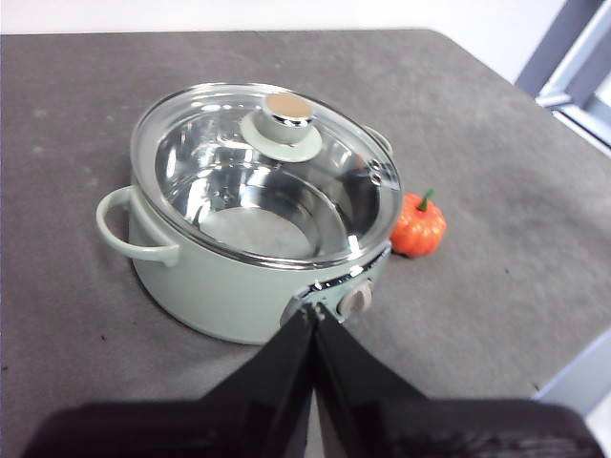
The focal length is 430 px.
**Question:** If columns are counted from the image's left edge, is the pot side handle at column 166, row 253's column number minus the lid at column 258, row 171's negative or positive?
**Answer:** negative

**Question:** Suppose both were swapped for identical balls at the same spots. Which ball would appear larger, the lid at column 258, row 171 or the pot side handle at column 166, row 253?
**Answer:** the pot side handle

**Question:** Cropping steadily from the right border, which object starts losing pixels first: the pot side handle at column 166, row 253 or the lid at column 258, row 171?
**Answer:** the lid

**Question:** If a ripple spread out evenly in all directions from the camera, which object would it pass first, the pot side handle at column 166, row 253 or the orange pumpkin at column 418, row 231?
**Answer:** the pot side handle

